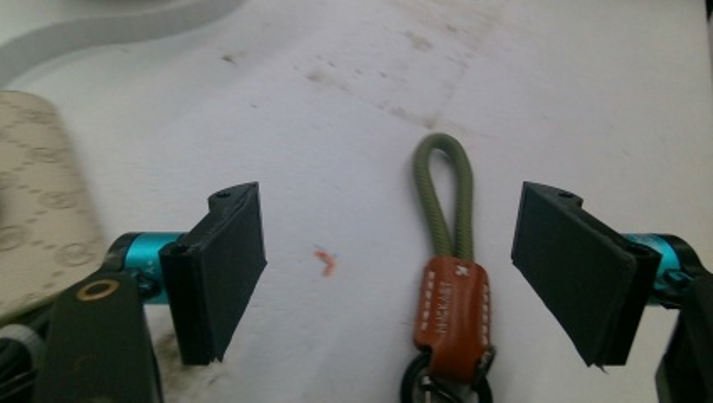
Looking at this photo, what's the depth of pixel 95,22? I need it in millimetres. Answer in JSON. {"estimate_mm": 196}
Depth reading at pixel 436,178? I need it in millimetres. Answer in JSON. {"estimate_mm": 167}
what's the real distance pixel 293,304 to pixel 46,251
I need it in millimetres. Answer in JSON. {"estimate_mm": 76}
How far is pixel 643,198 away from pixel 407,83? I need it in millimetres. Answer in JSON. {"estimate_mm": 130}
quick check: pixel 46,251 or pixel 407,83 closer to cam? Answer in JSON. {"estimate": "pixel 46,251"}
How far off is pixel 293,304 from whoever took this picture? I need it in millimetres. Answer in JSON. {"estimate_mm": 129}
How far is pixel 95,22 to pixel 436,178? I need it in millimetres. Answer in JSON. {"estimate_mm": 201}
